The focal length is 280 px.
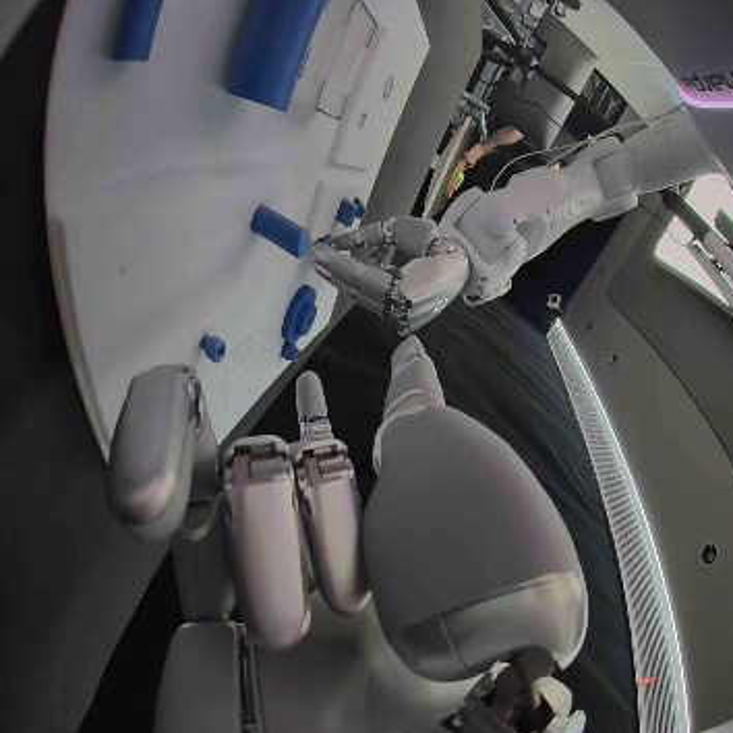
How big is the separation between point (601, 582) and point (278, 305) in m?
1.726

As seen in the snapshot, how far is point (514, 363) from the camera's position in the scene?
2.138m

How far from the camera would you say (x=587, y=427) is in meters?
1.930

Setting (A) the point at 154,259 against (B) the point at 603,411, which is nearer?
(A) the point at 154,259

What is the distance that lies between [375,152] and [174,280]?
11.36 inches

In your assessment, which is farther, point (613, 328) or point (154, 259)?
point (613, 328)

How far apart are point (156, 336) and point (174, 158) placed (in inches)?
2.82

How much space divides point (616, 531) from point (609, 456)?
0.525 m

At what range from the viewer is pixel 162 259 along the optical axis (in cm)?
11.3

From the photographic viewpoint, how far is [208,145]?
0.117 m

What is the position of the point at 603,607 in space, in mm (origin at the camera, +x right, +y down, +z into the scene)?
(1152, 914, 811)

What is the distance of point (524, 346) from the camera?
258.7 cm

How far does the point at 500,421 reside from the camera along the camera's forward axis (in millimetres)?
1454

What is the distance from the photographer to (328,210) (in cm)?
27.8

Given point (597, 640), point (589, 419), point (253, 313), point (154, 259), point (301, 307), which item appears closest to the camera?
point (154, 259)

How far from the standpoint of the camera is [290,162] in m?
0.190

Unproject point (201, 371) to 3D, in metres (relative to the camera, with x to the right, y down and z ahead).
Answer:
(-0.118, 0.000, 0.181)

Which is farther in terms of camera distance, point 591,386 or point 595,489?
point 591,386

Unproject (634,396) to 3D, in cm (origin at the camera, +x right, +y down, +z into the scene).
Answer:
(203.2, 11.3, 148.8)

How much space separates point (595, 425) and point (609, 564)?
1105 millimetres

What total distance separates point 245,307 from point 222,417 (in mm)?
89

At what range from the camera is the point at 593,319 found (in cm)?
238.8

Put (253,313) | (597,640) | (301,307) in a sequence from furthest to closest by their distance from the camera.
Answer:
(597,640), (301,307), (253,313)
